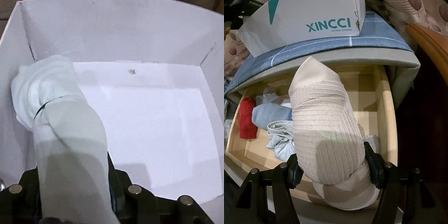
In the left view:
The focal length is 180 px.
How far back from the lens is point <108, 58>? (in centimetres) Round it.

24 centimetres

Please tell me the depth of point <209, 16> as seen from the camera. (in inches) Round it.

8 inches

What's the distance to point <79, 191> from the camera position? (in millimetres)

73 millimetres

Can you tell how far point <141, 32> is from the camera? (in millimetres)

209 millimetres

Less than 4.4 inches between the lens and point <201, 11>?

nope

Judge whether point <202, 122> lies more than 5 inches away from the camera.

yep

